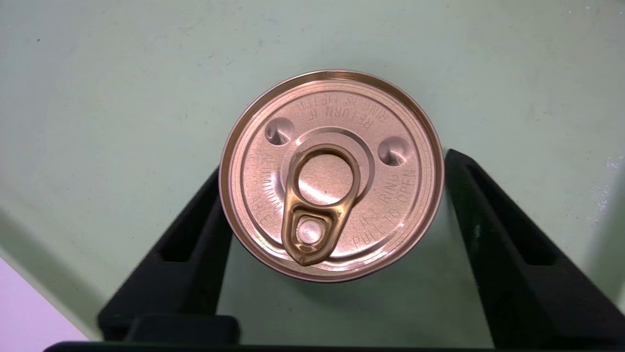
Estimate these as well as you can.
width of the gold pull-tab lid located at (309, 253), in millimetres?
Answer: 17 millimetres.
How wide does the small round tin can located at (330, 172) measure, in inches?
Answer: 2.4 inches.
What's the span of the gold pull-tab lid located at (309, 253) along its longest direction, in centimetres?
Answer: 3.2 centimetres.
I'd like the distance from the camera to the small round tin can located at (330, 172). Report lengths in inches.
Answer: 3.4 inches.
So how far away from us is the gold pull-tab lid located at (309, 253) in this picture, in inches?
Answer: 3.1 inches.
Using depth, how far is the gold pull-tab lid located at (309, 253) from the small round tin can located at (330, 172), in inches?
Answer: 0.9 inches.
